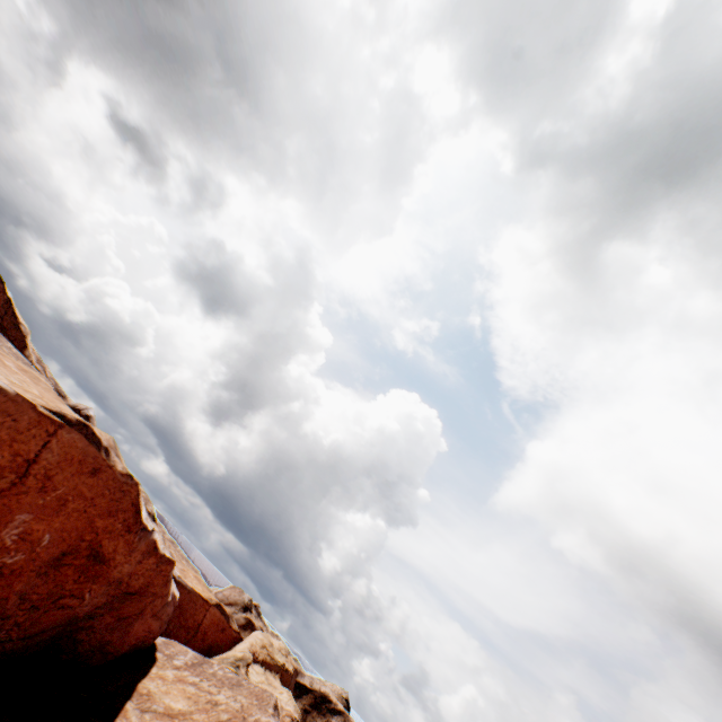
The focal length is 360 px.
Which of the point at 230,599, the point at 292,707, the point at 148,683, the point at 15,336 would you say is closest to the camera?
the point at 148,683

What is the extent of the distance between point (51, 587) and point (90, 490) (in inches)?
210

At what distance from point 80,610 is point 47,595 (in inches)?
116

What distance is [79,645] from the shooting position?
19359 mm

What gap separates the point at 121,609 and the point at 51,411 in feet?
49.6

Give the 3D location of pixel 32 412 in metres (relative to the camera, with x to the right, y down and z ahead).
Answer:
(-10.37, 1.62, 11.38)

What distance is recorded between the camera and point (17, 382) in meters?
12.8

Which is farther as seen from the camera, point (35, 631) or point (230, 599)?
point (230, 599)

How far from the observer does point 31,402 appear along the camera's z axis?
37.1 feet

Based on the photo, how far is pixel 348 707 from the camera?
46.5 metres

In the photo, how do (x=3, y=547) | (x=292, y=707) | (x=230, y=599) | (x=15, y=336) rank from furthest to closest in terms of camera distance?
(x=230, y=599) → (x=15, y=336) → (x=292, y=707) → (x=3, y=547)

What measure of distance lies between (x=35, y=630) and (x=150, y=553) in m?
4.87

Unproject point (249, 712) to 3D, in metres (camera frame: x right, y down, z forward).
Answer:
(-6.43, 20.34, 20.89)

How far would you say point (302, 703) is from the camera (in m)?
42.0

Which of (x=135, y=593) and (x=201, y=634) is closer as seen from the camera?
(x=135, y=593)

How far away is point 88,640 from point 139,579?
4.37 metres

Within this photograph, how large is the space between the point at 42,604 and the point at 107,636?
746 cm

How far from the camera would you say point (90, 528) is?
14.8 m

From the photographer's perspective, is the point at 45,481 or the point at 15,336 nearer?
the point at 45,481

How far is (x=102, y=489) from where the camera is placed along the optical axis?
47.2 feet

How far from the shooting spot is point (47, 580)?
583 inches

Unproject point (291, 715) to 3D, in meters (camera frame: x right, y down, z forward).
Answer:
(-6.07, 31.02, 31.56)

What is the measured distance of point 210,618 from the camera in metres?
34.8
